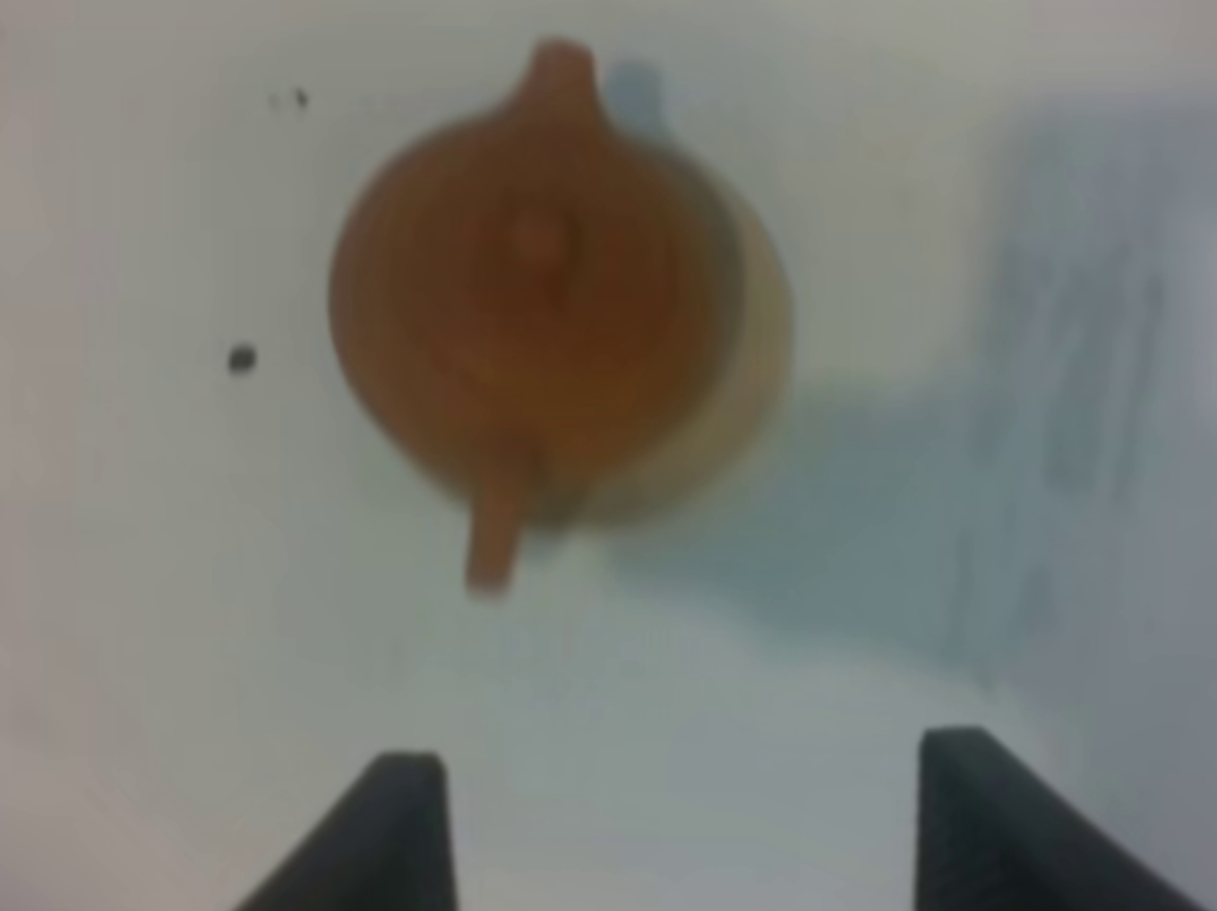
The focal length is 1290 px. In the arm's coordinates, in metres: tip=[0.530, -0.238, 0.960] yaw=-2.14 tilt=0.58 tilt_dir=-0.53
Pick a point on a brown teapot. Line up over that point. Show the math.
Brown teapot: pixel (527, 317)
Spot straight below the gripper: (627, 742)
Gap right in the image ≈ -0.022 m
Gap up in the image ≈ 0.089 m
Image right, in the arm's axes = (cos(yaw), sin(yaw)) = (cos(-2.14), sin(-2.14)) = (-0.539, -0.842)
Image up, in the arm's axes = (-sin(yaw), cos(yaw)) = (0.842, -0.539)
Move = gap right × image right + gap up × image up = -0.022 × (-0.539, -0.842) + 0.089 × (0.842, -0.539) = (0.087, -0.029) m
New position = tip + move = (0.530, -0.238) + (0.087, -0.029) = (0.617, -0.267) m
Length of the move = √(0.087² + (-0.029)²) = 0.092 m
Lined up before moving (within 0.02 m)? 0.092 ≥ 0.02, so no
